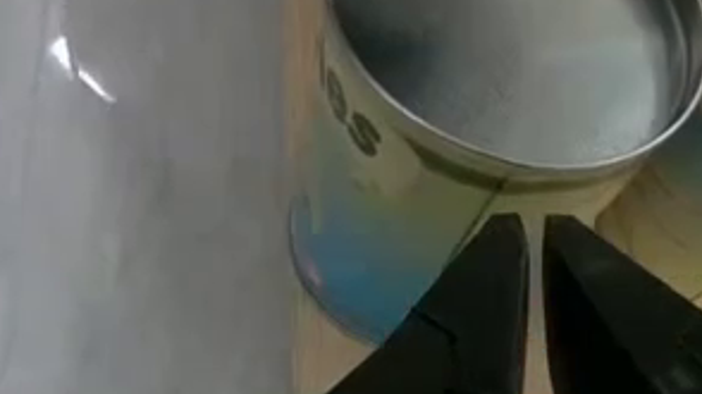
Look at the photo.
nearer to lens (point (550,75) / point (259,299)) = Point (550,75)
nearer to lens (point (168,70) / point (586,144)) = Point (586,144)
nearer to lens (point (612,44) / point (299,347)) = Point (612,44)
point (419,122) observed depth = 11.6 centimetres
distance between point (612,44) and point (299,347) = 11.4 centimetres
distance point (550,75) to point (168,70) = 18.8 centimetres
